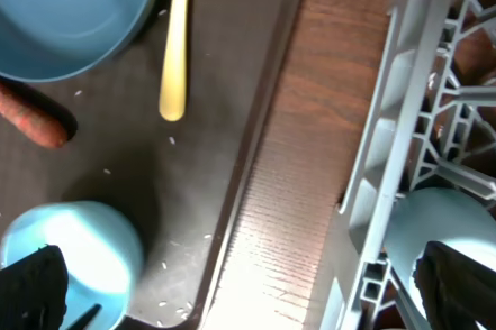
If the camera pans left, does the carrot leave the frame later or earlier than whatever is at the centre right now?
later
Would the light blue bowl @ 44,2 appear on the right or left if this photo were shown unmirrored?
left
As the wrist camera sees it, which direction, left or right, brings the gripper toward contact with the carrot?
left
